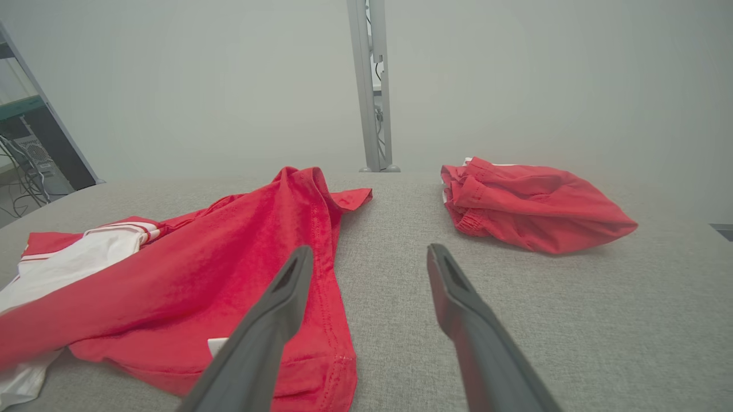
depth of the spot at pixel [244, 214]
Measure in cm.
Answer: Looks like 24.4 centimeters.
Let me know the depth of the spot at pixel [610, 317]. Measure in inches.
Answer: Roughly 7.8 inches.
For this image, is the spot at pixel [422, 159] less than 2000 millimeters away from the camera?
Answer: yep
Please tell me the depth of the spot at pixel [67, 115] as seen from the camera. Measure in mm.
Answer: Looks like 849 millimeters.
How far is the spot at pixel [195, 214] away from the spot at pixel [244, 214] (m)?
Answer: roughly 0.140 meters
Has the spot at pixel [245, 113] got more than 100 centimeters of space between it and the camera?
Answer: nope
